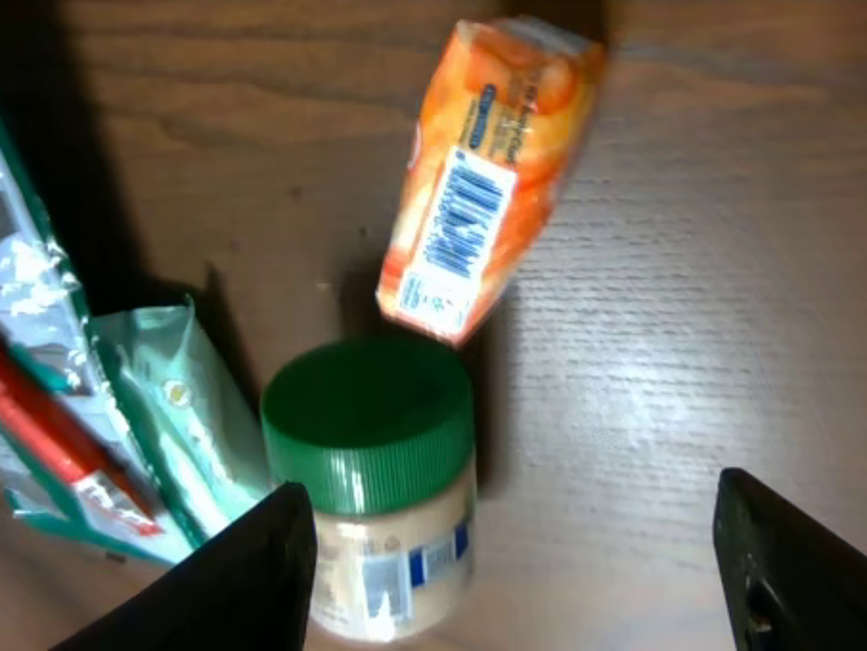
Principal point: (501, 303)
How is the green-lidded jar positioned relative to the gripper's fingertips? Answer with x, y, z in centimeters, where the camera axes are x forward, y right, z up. [9.6, -4.1, 0.5]
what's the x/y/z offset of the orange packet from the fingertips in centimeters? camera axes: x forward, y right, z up [3.4, 0.4, 8.2]
